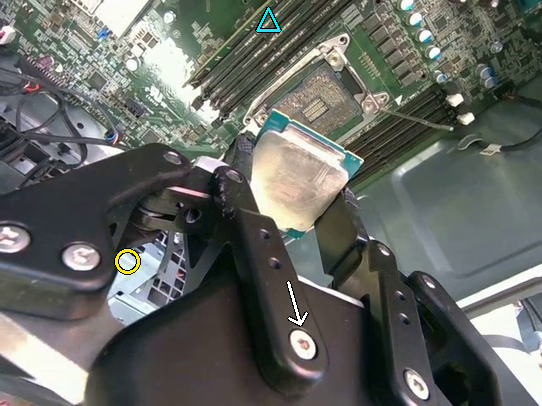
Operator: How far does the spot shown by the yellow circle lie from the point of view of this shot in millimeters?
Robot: about 261 mm
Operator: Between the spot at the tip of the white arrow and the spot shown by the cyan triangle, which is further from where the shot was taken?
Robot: the spot shown by the cyan triangle
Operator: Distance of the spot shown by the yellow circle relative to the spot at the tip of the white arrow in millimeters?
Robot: about 229 mm
